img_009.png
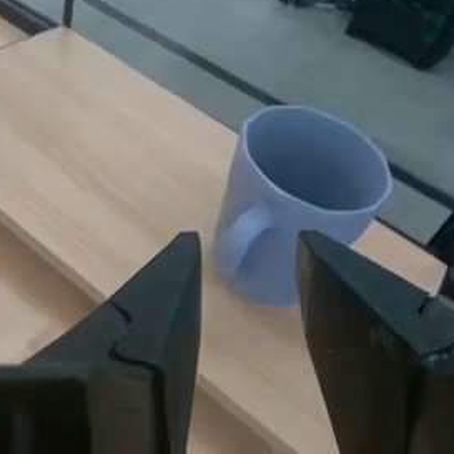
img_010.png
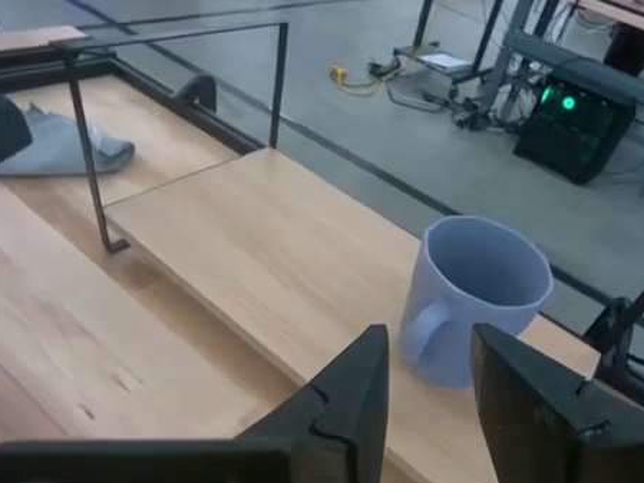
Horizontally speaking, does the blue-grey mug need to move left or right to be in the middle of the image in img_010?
left
